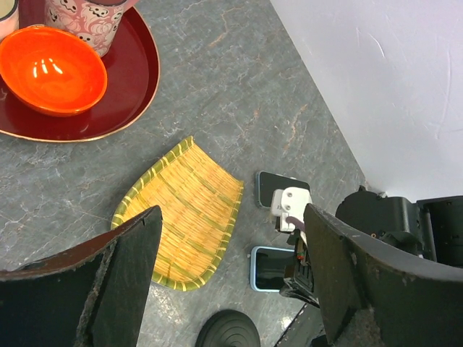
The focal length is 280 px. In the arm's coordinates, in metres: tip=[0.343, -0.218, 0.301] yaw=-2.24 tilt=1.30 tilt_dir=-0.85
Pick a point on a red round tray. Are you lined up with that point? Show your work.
Red round tray: at (131, 61)
Going straight down, the gripper lands at: (116, 253)
Gap right in the image ≈ -0.023 m, after correcting for the viewing angle (in raw pixels, the point is right of the landing spot)
Gap up in the image ≈ 0.299 m
Image right, in the arm's axes = (cos(yaw), sin(yaw)) = (cos(-2.24), sin(-2.24)) = (-0.620, -0.784)
Image up, in the arm's axes = (-sin(yaw), cos(yaw)) = (0.784, -0.620)
Move = gap right * image right + gap up * image up = -0.023 * (-0.620, -0.784) + 0.299 * (0.784, -0.620) = (0.249, -0.167) m
Goal = tip + move = (0.343, -0.218) + (0.249, -0.167) = (0.592, -0.385) m
Length of the move = sqrt(0.249^2 + (-0.167)^2) = 0.300 m
Lined up (within 0.02 m)? 0.300 >= 0.02, so no
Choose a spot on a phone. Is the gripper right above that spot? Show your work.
Phone: at (269, 260)
Going straight down, the gripper lands at: (116, 253)
Gap right in the image ≈ 0.261 m
Gap up in the image ≈ 0.001 m
Image right, in the arm's axes = (cos(yaw), sin(yaw)) = (cos(-2.24), sin(-2.24)) = (-0.620, -0.784)
Image up, in the arm's axes = (-sin(yaw), cos(yaw)) = (0.784, -0.620)
Move = gap right * image right + gap up * image up = 0.261 * (-0.620, -0.784) + 0.001 * (0.784, -0.620) = (-0.161, -0.205) m
Goal = tip + move = (0.343, -0.218) + (-0.161, -0.205) = (0.182, -0.423) m
Length of the move = sqrt((-0.161)^2 + (-0.205)^2) = 0.261 m
Lined up (within 0.02 m)? 0.261 >= 0.02, so no
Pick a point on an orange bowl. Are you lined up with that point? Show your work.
Orange bowl: at (51, 69)
Going straight down, the gripper lands at: (116, 253)
Gap right in the image ≈ -0.120 m
Gap up in the image ≈ 0.216 m
Image right, in the arm's axes = (cos(yaw), sin(yaw)) = (cos(-2.24), sin(-2.24)) = (-0.620, -0.784)
Image up, in the arm's axes = (-sin(yaw), cos(yaw)) = (0.784, -0.620)
Move = gap right * image right + gap up * image up = -0.120 * (-0.620, -0.784) + 0.216 * (0.784, -0.620) = (0.244, -0.040) m
Goal = tip + move = (0.343, -0.218) + (0.244, -0.040) = (0.587, -0.258) m
Length of the move = sqrt(0.244^2 + (-0.040)^2) = 0.247 m
Lined up (within 0.02 m)? 0.247 >= 0.02, so no
